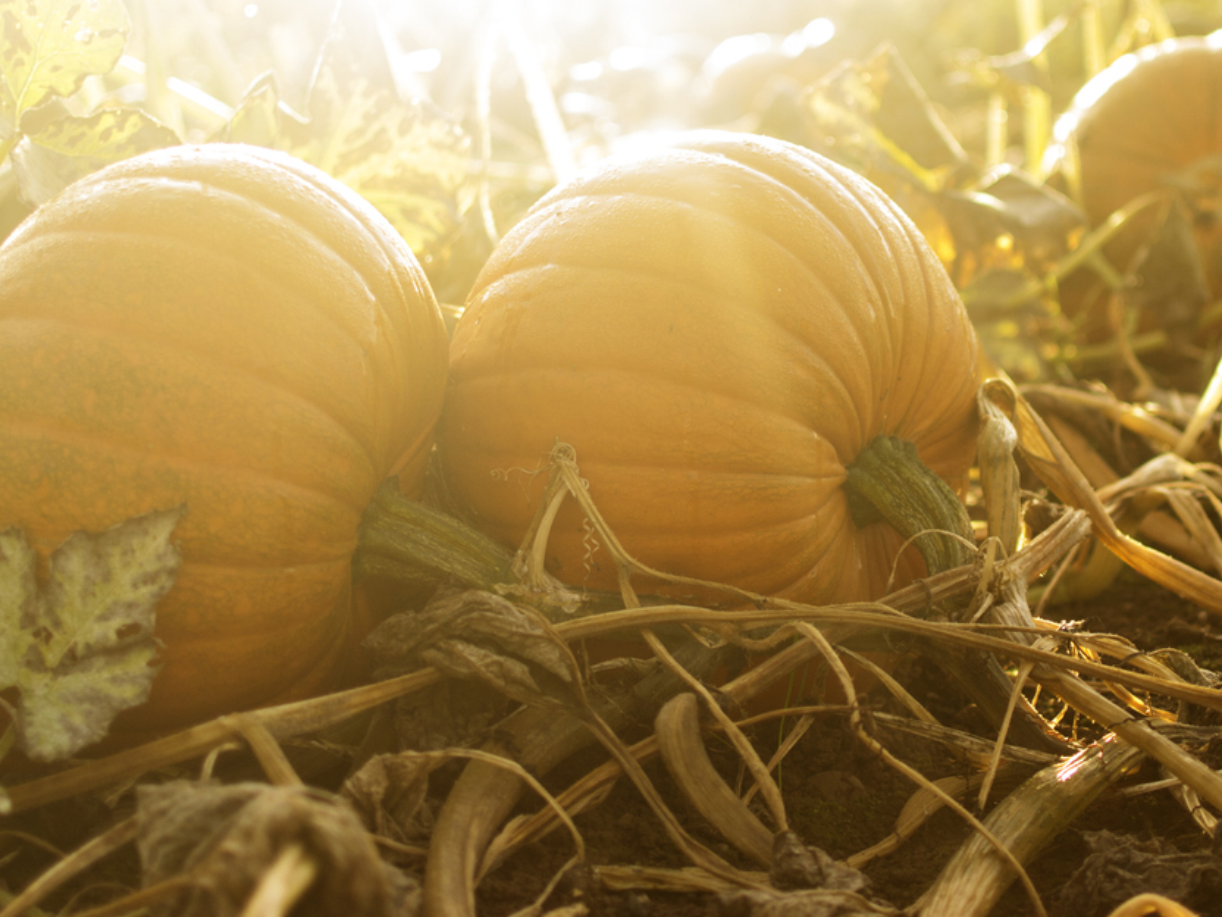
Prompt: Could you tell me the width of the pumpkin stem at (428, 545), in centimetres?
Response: 3.2 centimetres

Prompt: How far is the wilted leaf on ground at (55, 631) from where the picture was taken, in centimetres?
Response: 64.8 centimetres

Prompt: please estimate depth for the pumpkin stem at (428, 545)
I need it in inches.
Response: 29.5 inches

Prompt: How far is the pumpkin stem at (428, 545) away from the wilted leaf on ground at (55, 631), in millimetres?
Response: 159 millimetres

